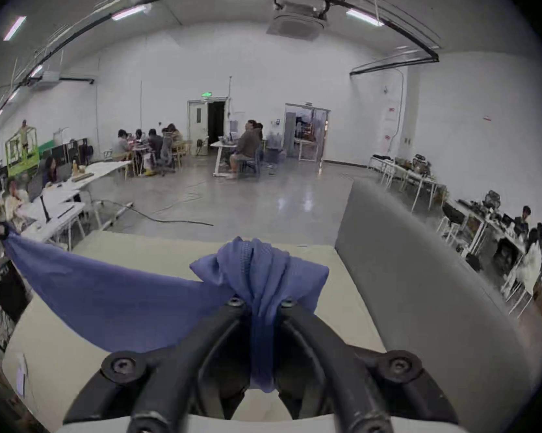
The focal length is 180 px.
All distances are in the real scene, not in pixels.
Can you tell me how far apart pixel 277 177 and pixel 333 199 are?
1.541m

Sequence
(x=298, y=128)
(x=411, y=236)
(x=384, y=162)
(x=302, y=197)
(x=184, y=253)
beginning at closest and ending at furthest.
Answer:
(x=411, y=236) < (x=184, y=253) < (x=302, y=197) < (x=384, y=162) < (x=298, y=128)

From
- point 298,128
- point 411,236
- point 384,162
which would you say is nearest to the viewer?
point 411,236

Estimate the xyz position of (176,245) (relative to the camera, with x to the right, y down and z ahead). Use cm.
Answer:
(-63.3, 20.1, 112.3)

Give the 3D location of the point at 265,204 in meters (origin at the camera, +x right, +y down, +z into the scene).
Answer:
(-0.088, -0.207, 3.047)

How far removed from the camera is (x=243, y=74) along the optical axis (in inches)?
201.54

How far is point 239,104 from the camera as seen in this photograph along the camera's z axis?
564.0 cm

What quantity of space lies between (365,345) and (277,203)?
2.645 metres

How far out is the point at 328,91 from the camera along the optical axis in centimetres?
560.1

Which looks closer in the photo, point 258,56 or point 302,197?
point 302,197

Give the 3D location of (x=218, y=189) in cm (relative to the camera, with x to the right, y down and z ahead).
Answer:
(-100.7, -51.5, 343.0)

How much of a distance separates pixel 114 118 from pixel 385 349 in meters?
9.350

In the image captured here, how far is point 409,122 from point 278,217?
6612 mm

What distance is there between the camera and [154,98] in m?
5.002

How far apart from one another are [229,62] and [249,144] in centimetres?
406.9

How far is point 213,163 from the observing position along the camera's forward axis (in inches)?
208.41

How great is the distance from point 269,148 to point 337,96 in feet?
11.338

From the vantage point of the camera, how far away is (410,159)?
5.675 m

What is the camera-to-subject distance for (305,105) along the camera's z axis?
5835mm

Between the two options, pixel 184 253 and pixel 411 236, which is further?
pixel 184 253

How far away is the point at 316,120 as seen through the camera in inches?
249.22

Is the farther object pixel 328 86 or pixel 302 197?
pixel 328 86

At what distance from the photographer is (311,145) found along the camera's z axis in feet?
22.203
